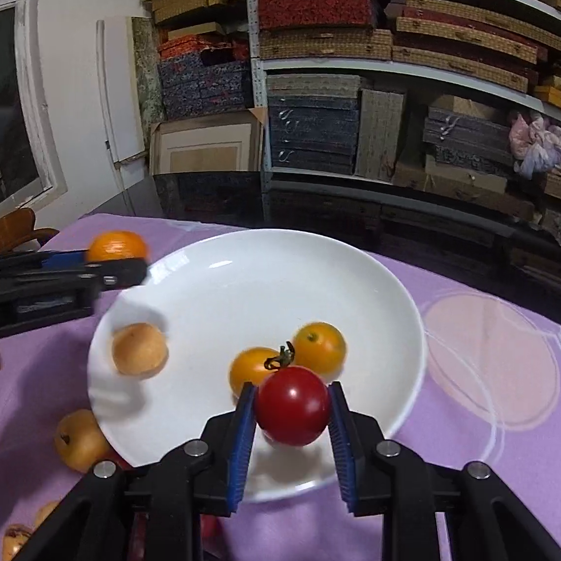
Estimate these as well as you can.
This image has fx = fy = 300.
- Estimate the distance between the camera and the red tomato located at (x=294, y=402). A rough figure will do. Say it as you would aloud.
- Four inches.
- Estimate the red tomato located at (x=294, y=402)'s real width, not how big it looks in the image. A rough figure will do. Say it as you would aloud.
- One inch.
